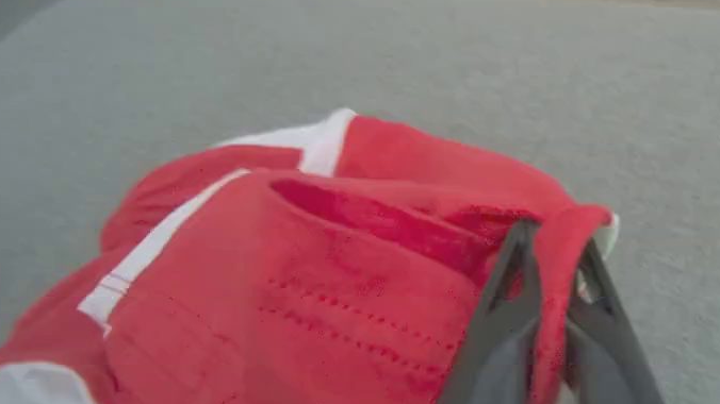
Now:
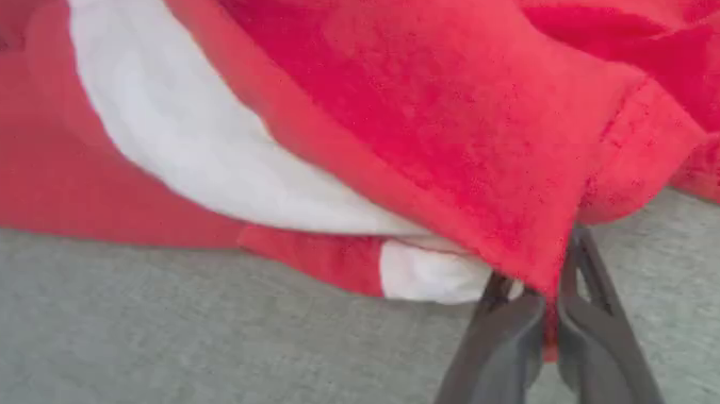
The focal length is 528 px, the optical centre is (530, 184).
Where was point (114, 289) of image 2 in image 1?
out of view
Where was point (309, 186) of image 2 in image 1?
out of view
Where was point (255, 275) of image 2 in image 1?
out of view
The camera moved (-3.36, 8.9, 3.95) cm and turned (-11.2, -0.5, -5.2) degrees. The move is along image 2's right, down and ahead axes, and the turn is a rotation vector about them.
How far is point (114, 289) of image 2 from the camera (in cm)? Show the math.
In image 1: out of view, so can't triangulate
Estimated depth ≈ 14.4 cm
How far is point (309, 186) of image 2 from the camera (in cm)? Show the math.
In image 1: out of view, so can't triangulate
Estimated depth ≈ 12.0 cm
